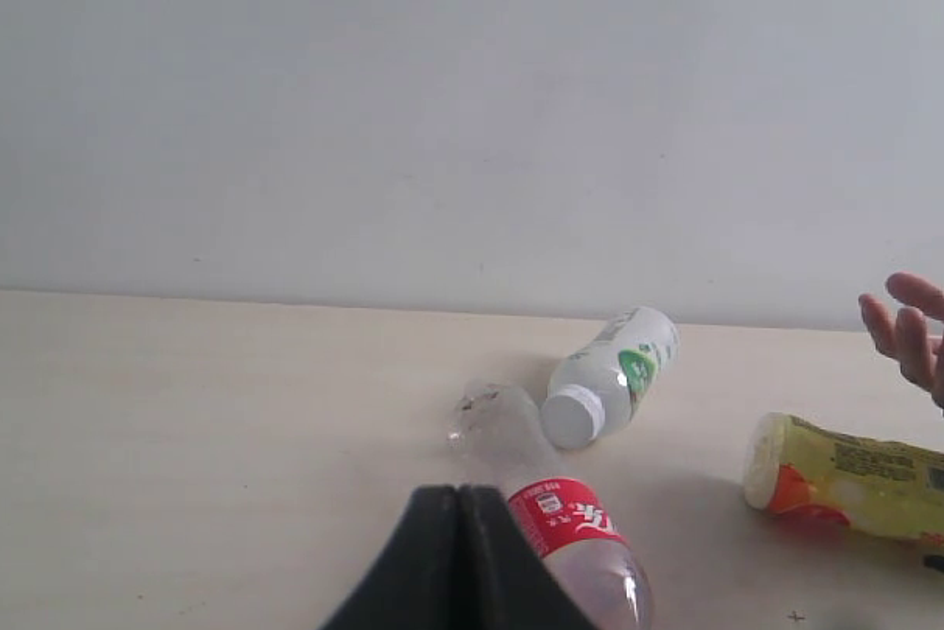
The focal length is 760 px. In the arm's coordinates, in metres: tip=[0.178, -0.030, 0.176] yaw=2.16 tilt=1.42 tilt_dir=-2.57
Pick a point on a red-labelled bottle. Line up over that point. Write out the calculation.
Red-labelled bottle: pixel (577, 539)
Spot straight below the gripper: below the picture
Offset right in the picture ≈ 0.081 m
Offset up in the picture ≈ 0.182 m
Picture right, in the arm's axes = (cos(yaw), sin(yaw)) = (cos(2.16), sin(2.16)) = (-0.556, 0.831)
Picture up, in the arm's axes = (-sin(yaw), cos(yaw)) = (-0.831, -0.556)
Move = offset right × picture right + offset up × picture up = 0.081 × (-0.556, 0.831) + 0.182 × (-0.831, -0.556) = (-0.196, -0.034) m
Target = tip + move = (0.178, -0.030) + (-0.196, -0.034) = (-0.018, -0.064) m
Distance to move = √((-0.196)² + (-0.034)²) = 0.199 m
Lined up before the move (within 0.02 m)? 0.199 ≥ 0.02, so no
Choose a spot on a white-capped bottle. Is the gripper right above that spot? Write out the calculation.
White-capped bottle: pixel (611, 377)
Spot straight below the gripper: below the picture
Offset right in the picture ≈ 0.134 m
Offset up in the picture ≈ 0.365 m
Picture right, in the arm's axes = (cos(yaw), sin(yaw)) = (cos(2.16), sin(2.16)) = (-0.556, 0.831)
Picture up, in the arm's axes = (-sin(yaw), cos(yaw)) = (-0.831, -0.556)
Move = offset right × picture right + offset up × picture up = 0.134 × (-0.556, 0.831) + 0.365 × (-0.831, -0.556) = (-0.378, -0.092) m
Target = tip + move = (0.178, -0.030) + (-0.378, -0.092) = (-0.200, -0.122) m
Distance to move = √((-0.378)² + (-0.092)²) = 0.389 m
Lined up (within 0.02 m)? 0.389 ≥ 0.02, so no
